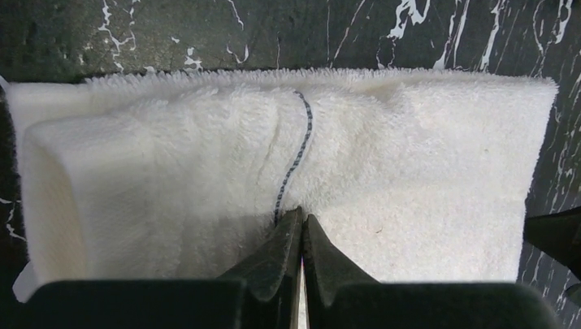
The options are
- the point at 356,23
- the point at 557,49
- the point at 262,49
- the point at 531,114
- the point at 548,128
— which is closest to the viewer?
the point at 262,49

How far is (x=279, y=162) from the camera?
130 mm

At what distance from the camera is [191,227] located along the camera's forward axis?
0.119 meters

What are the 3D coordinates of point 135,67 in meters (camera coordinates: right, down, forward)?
(-0.045, -0.028, 0.105)

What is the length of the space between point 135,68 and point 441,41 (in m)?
0.151

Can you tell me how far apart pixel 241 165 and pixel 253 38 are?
44 millimetres

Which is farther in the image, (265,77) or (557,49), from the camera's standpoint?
(557,49)

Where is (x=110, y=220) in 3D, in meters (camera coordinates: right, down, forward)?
(-0.052, 0.016, 0.103)

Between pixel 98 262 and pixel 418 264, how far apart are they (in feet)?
0.541

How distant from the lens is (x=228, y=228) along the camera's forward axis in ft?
0.417

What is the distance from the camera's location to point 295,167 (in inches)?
5.27

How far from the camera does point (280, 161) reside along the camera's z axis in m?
0.130

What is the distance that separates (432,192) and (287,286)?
0.133 metres

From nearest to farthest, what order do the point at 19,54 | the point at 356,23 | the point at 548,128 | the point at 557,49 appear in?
the point at 19,54 < the point at 356,23 < the point at 557,49 < the point at 548,128

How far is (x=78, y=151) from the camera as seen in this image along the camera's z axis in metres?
0.094

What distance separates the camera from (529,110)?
0.220 metres

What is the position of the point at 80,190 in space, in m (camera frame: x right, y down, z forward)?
(-0.057, 0.007, 0.096)

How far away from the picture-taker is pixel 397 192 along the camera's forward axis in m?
0.172

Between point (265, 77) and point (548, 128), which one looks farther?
point (548, 128)

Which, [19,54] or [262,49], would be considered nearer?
[19,54]

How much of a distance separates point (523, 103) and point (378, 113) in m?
0.129

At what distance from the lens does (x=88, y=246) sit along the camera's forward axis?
0.335 ft

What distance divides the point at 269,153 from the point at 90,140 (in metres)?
0.055
